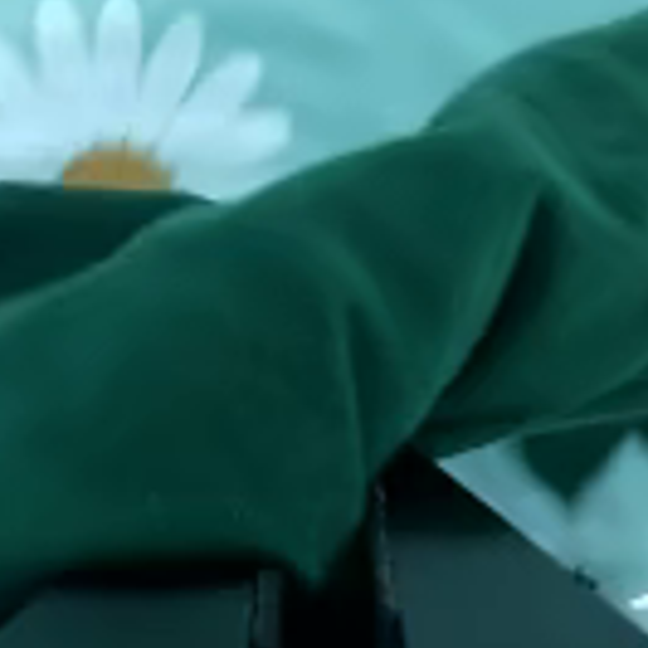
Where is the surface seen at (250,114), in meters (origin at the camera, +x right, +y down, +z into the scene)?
(-0.022, -0.064, 0.357)

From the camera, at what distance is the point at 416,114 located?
0.381 m

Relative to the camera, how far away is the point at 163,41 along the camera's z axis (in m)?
0.343

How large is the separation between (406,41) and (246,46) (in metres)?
0.056

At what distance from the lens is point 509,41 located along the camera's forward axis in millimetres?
393

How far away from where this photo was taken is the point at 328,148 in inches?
14.56

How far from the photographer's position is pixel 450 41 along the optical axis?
1.258 ft

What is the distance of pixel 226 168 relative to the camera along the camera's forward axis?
1.166 ft

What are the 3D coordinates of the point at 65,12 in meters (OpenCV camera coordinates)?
(-0.073, -0.089, 0.330)

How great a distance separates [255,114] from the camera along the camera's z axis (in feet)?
1.173

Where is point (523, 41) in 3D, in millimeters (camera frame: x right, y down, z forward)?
(68, -96, 395)

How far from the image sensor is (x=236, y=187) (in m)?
0.358

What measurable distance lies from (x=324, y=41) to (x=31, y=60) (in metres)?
0.091

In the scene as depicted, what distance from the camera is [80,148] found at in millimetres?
335

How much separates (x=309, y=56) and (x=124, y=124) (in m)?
0.064
